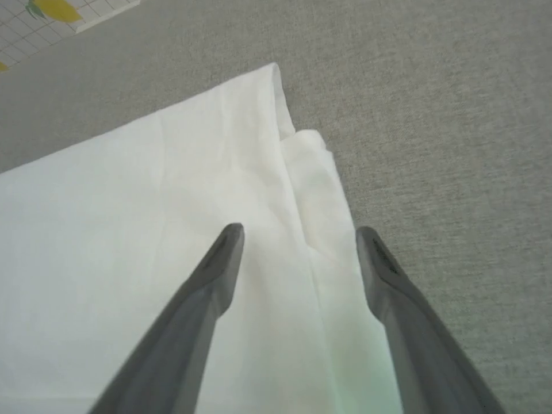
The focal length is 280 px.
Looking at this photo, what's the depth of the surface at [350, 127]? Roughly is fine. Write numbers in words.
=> Thirteen centimetres.
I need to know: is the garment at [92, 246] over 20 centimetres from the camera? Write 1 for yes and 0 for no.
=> 0
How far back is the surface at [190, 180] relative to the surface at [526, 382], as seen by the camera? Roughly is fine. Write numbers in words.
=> Seven centimetres.
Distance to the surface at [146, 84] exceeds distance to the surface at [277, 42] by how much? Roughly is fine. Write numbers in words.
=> Three centimetres.
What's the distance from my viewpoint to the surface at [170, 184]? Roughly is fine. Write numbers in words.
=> Sixteen centimetres.
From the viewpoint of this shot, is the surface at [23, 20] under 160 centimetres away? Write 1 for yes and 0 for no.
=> 1
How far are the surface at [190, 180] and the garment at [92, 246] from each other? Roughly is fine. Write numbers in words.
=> Seven centimetres.
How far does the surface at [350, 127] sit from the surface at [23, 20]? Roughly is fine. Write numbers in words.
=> One hundred four centimetres.
